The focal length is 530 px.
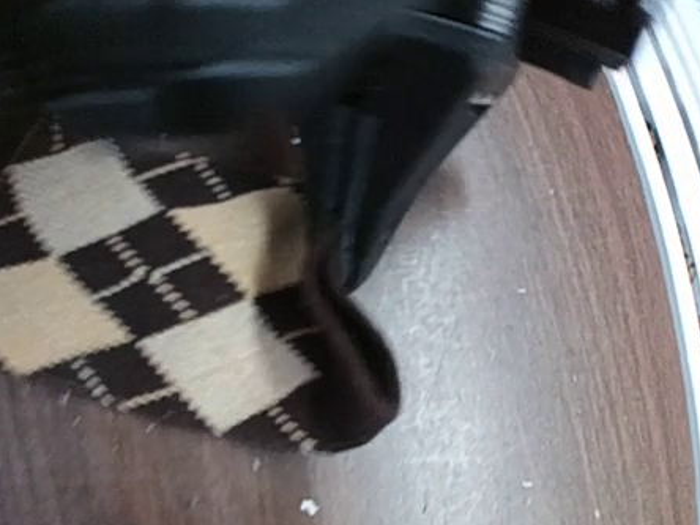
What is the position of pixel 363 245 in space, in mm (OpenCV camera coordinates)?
(3, -4, 132)

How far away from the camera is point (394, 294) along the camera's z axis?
162mm

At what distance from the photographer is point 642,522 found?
16.2 centimetres

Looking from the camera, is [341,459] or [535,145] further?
[535,145]

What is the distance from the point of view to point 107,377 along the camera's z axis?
0.135 metres

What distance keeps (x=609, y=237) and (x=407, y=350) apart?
96 millimetres

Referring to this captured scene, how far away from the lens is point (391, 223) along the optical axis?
5.05 inches

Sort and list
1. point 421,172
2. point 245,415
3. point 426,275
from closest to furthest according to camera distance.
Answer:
point 421,172
point 245,415
point 426,275

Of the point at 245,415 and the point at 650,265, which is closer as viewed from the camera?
the point at 245,415

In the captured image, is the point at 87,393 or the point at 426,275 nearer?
the point at 87,393

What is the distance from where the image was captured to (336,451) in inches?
5.57

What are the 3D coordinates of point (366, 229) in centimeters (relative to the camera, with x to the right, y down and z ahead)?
(0.4, -0.8, 12.8)

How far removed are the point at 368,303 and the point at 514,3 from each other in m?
0.097

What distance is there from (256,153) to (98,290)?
63 mm

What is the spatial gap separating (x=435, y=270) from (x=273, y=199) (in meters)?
0.056

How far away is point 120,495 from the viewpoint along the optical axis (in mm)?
128

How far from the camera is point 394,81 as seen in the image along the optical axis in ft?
0.333

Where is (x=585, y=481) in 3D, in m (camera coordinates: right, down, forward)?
(0.082, 0.075, 0.161)

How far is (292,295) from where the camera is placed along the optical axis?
6.03 inches

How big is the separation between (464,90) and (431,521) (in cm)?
12.1

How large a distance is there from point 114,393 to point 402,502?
0.089m

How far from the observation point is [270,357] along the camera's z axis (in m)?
0.147

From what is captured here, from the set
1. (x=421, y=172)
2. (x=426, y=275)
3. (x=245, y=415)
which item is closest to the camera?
(x=421, y=172)
